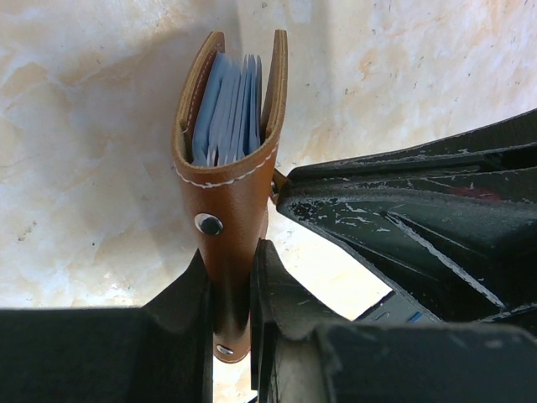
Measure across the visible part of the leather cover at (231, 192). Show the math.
Actual size ≈ 2.1 cm
Edges: (180, 185), (267, 198)
Apparent size = sqrt((267 - 180)^2 + (198 - 185)^2) = 88 px
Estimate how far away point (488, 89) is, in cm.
27.3
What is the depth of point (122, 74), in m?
0.13
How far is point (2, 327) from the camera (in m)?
0.04
